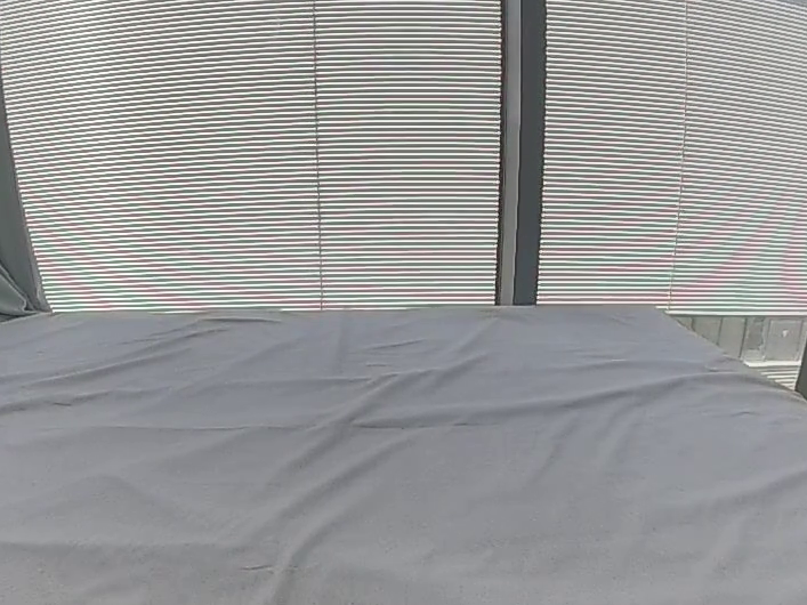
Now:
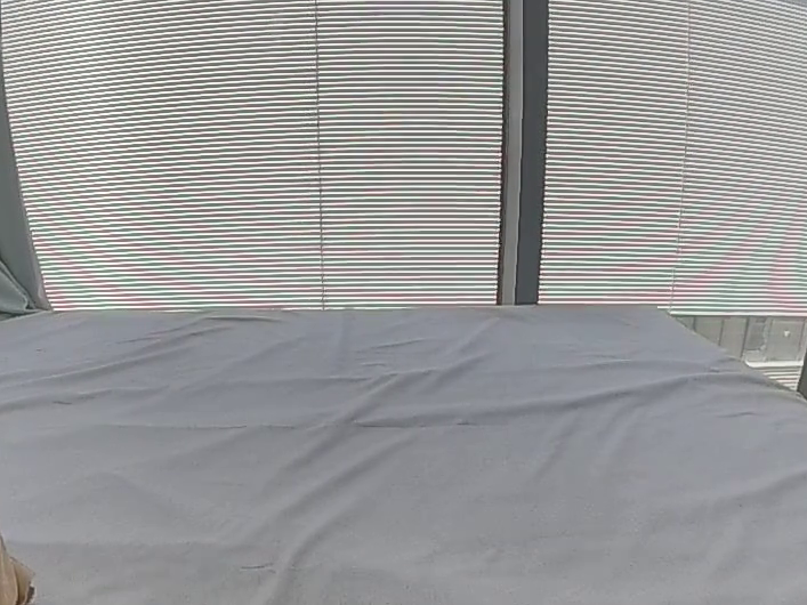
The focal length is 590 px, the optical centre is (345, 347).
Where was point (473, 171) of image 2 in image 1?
[471, 171]
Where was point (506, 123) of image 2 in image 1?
[504, 123]
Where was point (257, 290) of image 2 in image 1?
[256, 291]
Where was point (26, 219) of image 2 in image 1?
[26, 219]
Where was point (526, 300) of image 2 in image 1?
[525, 300]
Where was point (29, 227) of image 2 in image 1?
[28, 227]
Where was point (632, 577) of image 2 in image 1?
[631, 576]
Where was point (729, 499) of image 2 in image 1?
[728, 499]
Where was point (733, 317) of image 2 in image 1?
[731, 317]
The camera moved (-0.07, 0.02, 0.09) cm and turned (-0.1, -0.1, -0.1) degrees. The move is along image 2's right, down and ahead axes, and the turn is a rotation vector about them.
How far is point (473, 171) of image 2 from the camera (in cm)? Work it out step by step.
In image 1: (471, 171)
Lens distortion: small
With the camera's turn undone = (471, 171) rotated by (0.1, 0.1, 0.1) degrees = (472, 170)
Shift in x = 472 - 473 = -1 px, too small to triangulate
Depth by eye: about 152.9 cm
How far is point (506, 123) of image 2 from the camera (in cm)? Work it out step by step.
In image 1: (504, 123)
Lens distortion: too large to triangulate
Depth by eye: about 145.9 cm
